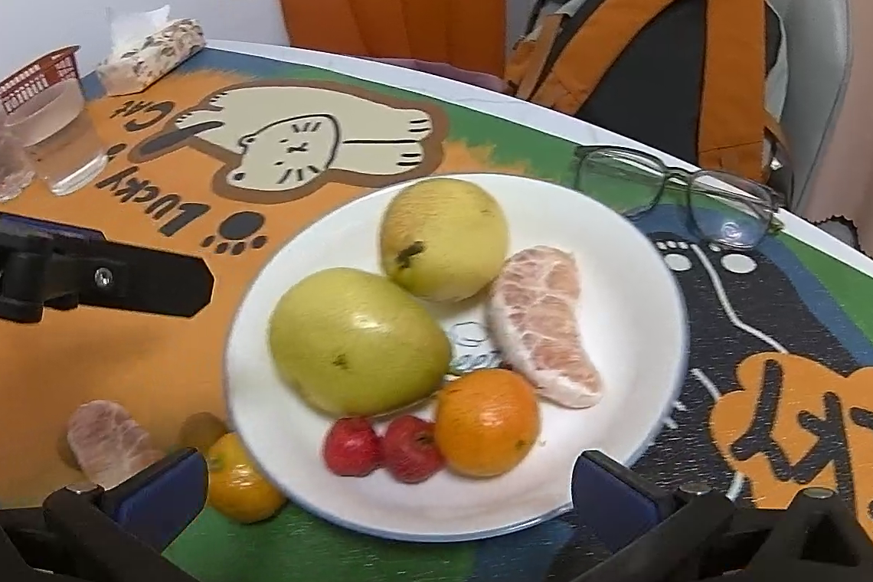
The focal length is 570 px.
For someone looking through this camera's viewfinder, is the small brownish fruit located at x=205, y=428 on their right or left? left
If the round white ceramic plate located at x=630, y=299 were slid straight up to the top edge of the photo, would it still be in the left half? no
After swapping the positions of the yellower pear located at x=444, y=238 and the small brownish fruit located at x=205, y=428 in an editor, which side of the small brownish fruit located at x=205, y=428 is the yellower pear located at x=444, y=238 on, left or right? left
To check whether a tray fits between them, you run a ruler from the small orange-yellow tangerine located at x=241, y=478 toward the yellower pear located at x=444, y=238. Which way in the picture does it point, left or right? right
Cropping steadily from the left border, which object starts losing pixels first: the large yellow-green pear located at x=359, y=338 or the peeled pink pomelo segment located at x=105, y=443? the peeled pink pomelo segment
